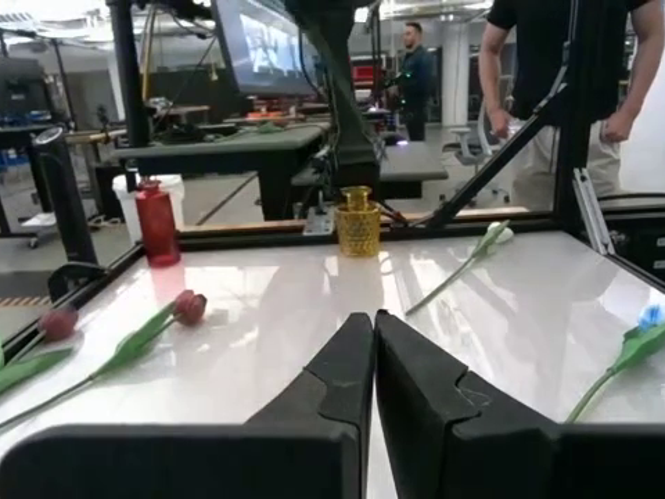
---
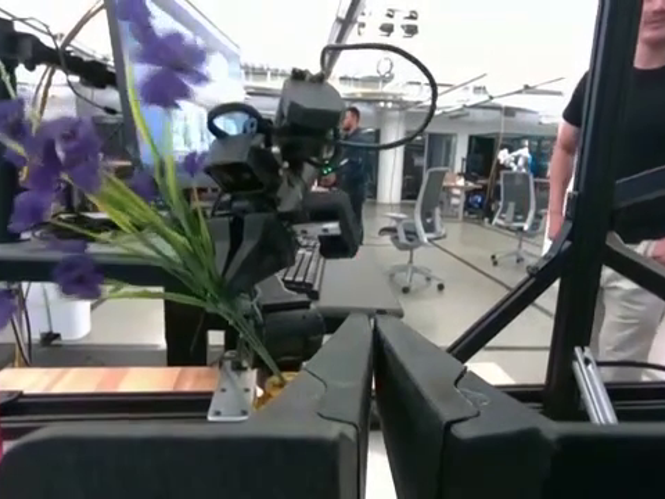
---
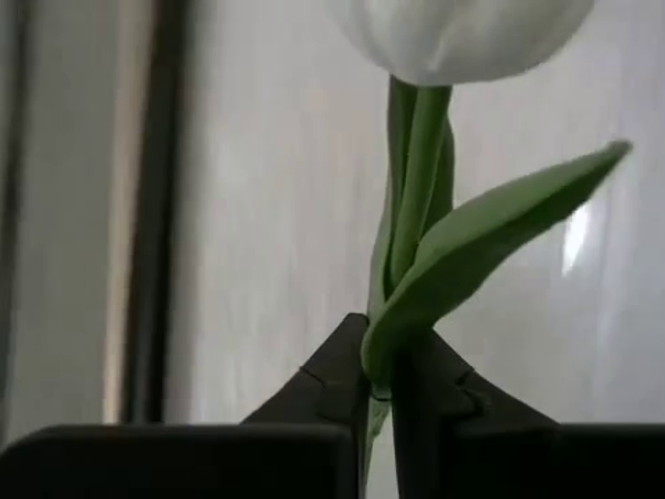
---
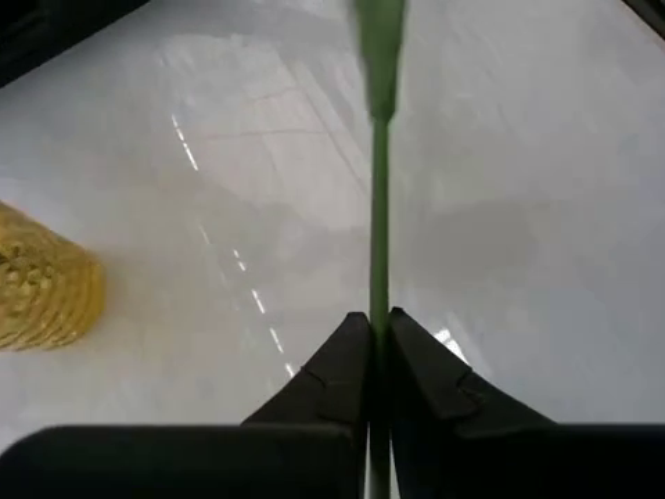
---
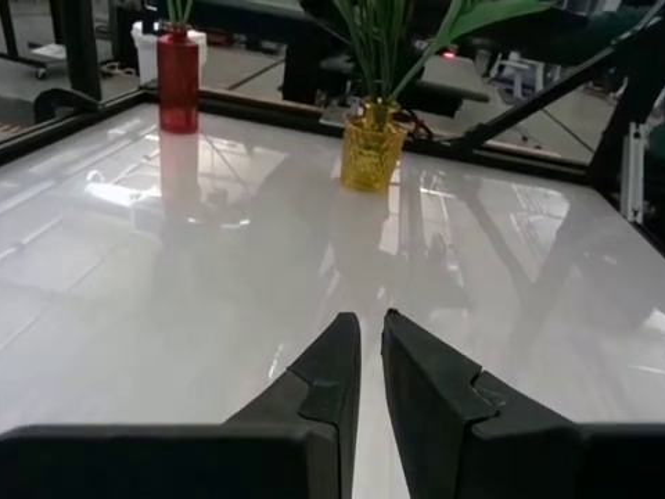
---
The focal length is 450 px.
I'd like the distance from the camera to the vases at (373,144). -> approximately 19.9 in
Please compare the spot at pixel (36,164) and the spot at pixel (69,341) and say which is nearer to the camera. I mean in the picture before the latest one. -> the spot at pixel (69,341)
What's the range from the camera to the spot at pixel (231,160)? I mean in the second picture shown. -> approximately 14.8 in
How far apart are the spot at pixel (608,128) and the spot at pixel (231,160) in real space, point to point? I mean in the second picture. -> approximately 16.3 in
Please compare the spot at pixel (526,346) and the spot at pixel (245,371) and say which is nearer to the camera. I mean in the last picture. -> the spot at pixel (245,371)
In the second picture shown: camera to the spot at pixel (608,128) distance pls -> approximately 19.5 in
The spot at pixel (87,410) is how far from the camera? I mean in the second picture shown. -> approximately 20.7 in
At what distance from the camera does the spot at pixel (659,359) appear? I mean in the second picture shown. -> approximately 27.3 in
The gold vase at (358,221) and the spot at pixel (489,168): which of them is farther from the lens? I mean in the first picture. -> the spot at pixel (489,168)
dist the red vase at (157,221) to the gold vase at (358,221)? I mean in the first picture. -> approximately 12.5 in
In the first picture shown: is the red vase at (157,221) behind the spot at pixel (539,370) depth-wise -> yes
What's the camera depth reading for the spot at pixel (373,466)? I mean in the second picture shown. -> approximately 18.6 in
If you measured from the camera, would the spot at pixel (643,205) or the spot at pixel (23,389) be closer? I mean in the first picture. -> the spot at pixel (23,389)
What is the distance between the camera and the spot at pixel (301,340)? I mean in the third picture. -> approximately 9.5 in
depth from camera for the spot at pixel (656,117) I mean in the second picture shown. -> approximately 45.6 in
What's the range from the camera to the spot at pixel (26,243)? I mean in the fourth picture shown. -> approximately 7.9 in
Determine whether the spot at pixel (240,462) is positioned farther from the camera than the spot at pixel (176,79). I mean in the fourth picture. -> no
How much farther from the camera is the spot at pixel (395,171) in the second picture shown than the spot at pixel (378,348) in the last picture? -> 185.0 in
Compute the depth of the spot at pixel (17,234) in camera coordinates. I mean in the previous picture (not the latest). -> approximately 7.7 in
